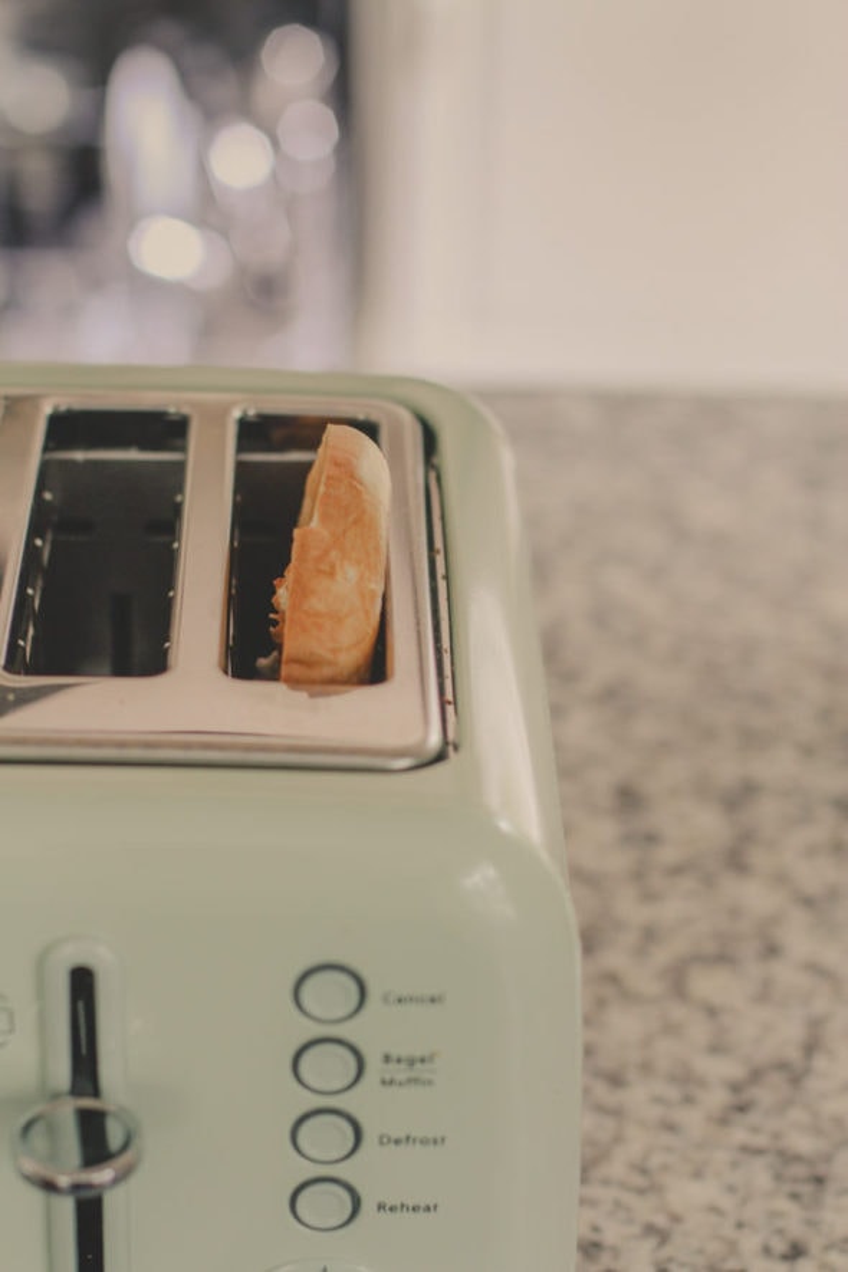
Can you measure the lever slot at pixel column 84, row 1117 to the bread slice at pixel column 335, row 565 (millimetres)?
A string stretched from the lever slot at pixel column 84, row 1117 to the bread slice at pixel column 335, row 565 would measure 168 millimetres.

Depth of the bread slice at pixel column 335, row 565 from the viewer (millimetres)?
The bread slice at pixel column 335, row 565 appears at a camera distance of 680 millimetres.

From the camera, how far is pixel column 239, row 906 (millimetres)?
The z-distance from the camera to pixel column 239, row 906 is 630 millimetres.

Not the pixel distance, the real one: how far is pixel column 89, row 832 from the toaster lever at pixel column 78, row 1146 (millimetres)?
The straight-line distance between pixel column 89, row 832 and the toaster lever at pixel column 78, row 1146 is 85 millimetres.

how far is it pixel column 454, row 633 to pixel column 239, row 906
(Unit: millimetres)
The estimated distance from pixel column 239, row 906 to pixel column 454, row 633 is 119 millimetres.

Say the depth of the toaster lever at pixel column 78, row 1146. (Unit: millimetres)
The toaster lever at pixel column 78, row 1146 appears at a camera distance of 637 millimetres.

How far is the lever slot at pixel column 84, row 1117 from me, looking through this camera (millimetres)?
The camera is separated from the lever slot at pixel column 84, row 1117 by 638 millimetres.

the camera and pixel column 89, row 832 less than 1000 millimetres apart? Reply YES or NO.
YES.

